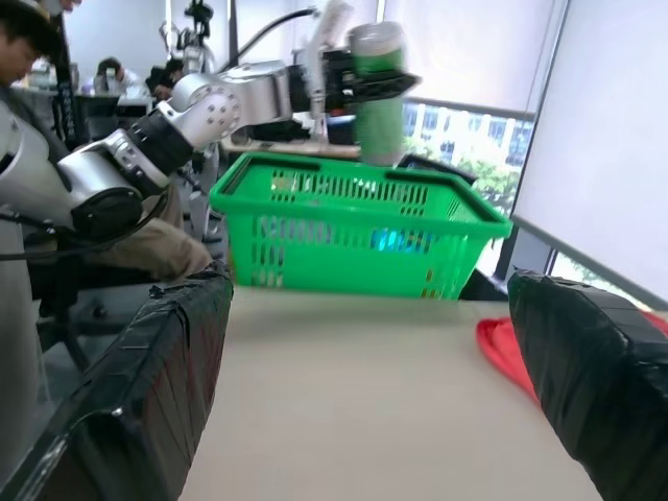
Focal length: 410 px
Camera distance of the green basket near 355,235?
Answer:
546 millimetres.
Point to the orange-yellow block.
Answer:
No orange-yellow block visible.
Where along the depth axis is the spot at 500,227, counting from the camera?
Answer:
535 millimetres.
